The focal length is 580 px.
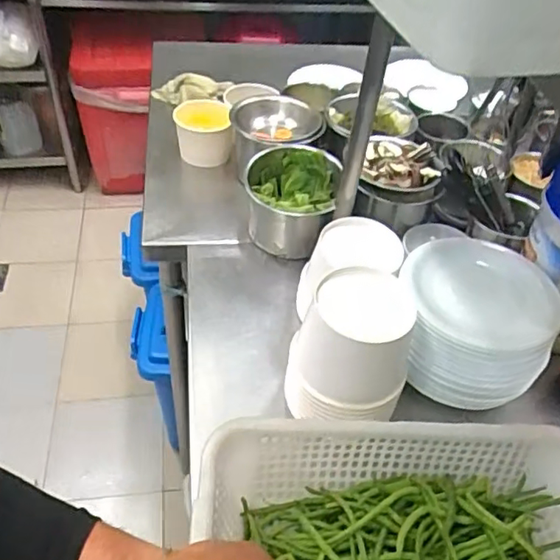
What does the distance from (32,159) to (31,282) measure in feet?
1.503

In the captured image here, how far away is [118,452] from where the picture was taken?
1437mm

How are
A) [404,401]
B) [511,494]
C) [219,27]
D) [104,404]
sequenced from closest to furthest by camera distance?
1. [511,494]
2. [404,401]
3. [104,404]
4. [219,27]

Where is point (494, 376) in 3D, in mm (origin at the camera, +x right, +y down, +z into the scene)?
(237, 107, 635)

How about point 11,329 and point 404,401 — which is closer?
point 404,401

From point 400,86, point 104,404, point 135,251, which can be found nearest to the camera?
point 400,86

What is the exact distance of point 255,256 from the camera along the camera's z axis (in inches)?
34.15

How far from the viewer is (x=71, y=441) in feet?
4.810

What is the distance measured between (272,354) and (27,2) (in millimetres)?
1314

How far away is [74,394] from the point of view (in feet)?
5.024

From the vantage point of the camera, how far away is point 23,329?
64.45 inches

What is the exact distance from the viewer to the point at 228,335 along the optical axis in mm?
787

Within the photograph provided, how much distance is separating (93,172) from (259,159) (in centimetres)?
147.4

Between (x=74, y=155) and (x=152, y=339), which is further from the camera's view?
(x=74, y=155)

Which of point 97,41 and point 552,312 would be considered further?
point 97,41

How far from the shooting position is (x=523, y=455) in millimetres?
576

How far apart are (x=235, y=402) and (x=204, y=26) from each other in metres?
1.377

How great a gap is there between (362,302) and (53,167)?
67.42 inches

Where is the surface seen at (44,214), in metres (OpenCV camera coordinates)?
(-0.772, -0.216, 1.890)

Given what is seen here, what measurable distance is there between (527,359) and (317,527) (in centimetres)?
28.7

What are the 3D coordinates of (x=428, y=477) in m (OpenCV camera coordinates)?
(0.154, 0.204, 0.597)

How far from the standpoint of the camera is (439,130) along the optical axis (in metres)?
0.997

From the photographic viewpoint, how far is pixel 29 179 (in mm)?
2001
